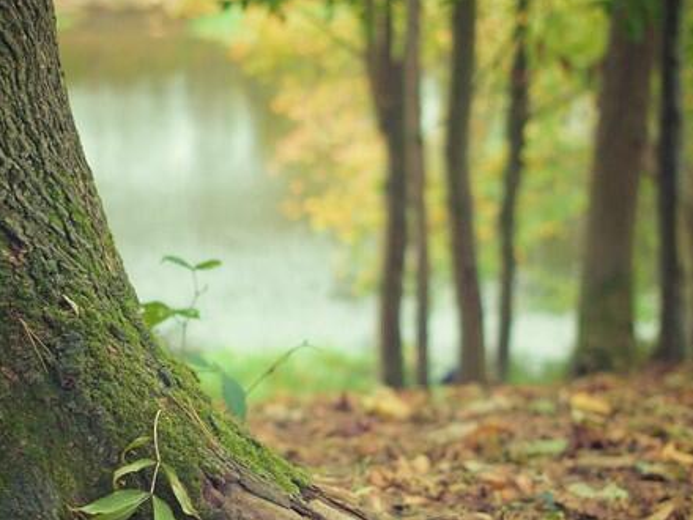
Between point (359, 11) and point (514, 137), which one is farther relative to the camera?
point (514, 137)

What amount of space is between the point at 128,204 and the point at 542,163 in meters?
10.0

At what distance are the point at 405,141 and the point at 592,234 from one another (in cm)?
208

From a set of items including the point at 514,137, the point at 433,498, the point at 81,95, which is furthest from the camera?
the point at 81,95

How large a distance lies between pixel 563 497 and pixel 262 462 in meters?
1.36

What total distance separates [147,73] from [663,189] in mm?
17567

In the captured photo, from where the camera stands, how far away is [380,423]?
5.02m

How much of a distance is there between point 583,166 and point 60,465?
52.6 feet

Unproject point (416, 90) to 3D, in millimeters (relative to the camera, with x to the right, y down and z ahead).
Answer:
(602, -1460, 9416)

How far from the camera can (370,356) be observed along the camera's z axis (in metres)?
18.2

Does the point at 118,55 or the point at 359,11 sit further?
the point at 118,55

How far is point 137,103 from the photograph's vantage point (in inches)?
935

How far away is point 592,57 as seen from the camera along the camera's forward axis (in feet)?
47.0

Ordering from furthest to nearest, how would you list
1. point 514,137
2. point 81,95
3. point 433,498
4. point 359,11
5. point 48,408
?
point 81,95 > point 514,137 > point 359,11 > point 433,498 > point 48,408

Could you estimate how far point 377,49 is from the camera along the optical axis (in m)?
11.0

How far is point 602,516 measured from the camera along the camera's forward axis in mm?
3551

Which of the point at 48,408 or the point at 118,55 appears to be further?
the point at 118,55

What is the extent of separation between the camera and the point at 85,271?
251cm

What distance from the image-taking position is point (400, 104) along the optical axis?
10052mm

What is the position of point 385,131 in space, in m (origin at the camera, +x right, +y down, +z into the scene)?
(0.37, -1.23, 10.42)

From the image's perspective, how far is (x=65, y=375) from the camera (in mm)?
2362

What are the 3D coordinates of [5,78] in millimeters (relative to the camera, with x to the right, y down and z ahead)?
(-777, -414, 2439)

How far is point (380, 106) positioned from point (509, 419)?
5904 mm
